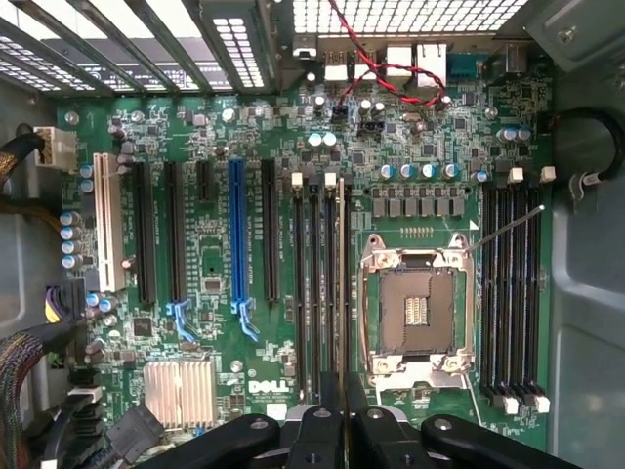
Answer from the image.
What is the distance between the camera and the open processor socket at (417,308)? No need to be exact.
0.26 meters
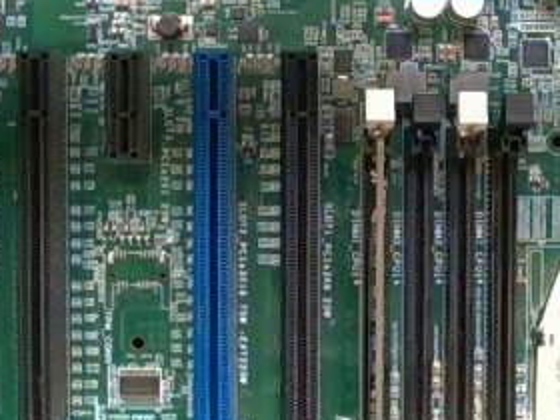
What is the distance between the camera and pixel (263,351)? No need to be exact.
0.20 meters
